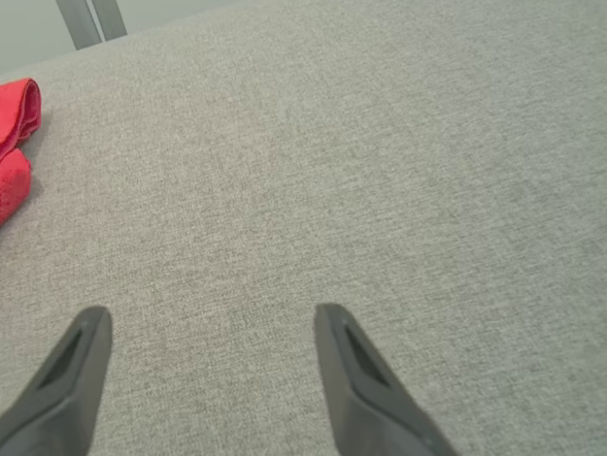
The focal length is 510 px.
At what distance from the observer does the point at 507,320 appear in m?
0.177

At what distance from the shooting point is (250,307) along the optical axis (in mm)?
183

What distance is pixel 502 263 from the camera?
0.632 ft

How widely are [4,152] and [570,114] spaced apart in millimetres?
258

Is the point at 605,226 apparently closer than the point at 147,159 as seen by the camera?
Yes

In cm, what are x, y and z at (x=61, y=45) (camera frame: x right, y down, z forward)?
(-32.9, -25.3, 67.4)

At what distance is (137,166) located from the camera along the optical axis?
0.246 meters

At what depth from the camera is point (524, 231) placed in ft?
0.663

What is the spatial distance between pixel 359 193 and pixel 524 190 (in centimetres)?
6.0

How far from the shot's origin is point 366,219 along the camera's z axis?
210mm

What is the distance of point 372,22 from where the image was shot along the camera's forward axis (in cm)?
34.0

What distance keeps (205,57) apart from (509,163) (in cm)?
19.6

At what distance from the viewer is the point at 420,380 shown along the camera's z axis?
0.164 meters

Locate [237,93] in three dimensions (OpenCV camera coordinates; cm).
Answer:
(-3.7, -7.4, 28.8)

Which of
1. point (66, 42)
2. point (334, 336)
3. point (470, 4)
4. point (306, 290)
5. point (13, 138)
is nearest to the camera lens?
point (334, 336)

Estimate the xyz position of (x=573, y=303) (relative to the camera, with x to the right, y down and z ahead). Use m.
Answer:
(0.085, 0.025, 0.181)

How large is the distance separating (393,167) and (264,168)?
0.179ft

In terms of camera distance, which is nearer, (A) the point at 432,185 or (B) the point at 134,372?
(B) the point at 134,372

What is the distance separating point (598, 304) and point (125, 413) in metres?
0.155

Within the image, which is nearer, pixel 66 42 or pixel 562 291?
pixel 562 291

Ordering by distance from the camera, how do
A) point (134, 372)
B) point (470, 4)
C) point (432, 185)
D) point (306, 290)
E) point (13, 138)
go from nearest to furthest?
point (134, 372), point (306, 290), point (432, 185), point (13, 138), point (470, 4)

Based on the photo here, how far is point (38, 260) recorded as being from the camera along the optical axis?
0.204m

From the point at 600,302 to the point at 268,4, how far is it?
0.317 metres
